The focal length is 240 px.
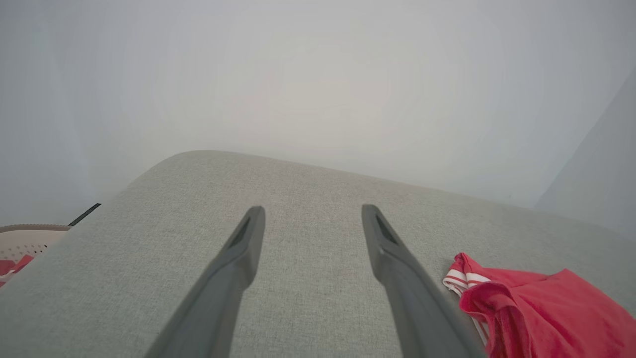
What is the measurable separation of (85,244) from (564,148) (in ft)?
3.271

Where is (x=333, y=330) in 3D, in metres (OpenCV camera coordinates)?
(0.017, 0.143, 0.216)

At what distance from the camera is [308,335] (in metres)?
0.211

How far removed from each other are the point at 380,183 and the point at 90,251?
41.9cm

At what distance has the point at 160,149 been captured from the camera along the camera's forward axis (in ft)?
2.212

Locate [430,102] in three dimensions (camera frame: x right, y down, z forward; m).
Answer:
(0.279, -0.167, 0.586)

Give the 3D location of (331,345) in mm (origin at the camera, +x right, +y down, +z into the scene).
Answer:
(15, 150, 207)

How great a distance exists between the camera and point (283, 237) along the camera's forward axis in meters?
0.300

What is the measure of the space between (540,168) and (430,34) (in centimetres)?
50.2

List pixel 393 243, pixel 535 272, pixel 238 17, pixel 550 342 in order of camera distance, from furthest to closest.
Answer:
1. pixel 238 17
2. pixel 535 272
3. pixel 550 342
4. pixel 393 243

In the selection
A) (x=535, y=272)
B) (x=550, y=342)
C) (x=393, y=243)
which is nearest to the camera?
(x=393, y=243)

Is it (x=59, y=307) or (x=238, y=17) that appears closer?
(x=59, y=307)

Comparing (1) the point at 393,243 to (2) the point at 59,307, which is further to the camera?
(2) the point at 59,307

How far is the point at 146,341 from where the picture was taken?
7.40 inches

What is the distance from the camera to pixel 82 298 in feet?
0.680

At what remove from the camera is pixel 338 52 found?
21.22 inches

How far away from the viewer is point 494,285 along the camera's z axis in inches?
7.92

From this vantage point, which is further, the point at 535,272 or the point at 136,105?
the point at 136,105

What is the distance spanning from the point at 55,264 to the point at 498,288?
41.5cm

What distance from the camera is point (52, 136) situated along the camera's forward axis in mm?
600

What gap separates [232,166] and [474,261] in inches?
15.47

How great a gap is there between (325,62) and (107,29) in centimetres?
50.2

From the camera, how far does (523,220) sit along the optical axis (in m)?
0.407
